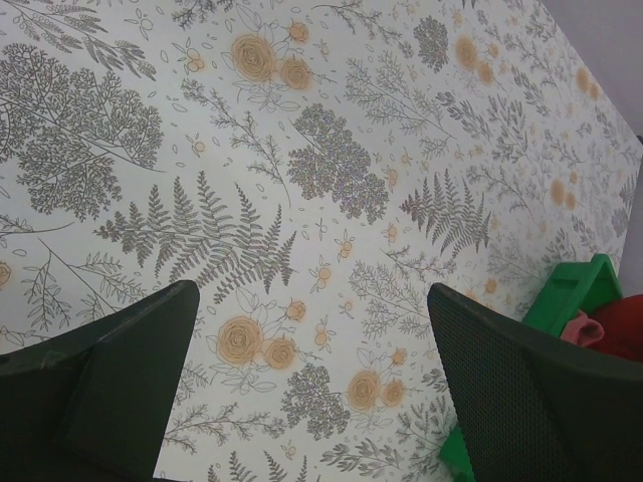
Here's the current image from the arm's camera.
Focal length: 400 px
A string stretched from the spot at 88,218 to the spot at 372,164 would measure 25.8 cm.
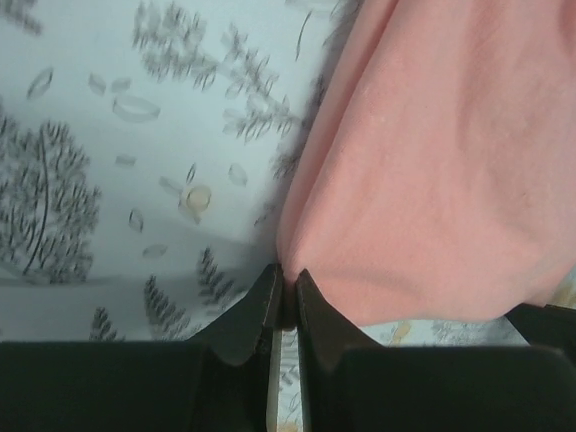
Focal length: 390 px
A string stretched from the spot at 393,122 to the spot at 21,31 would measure 10.8 cm.
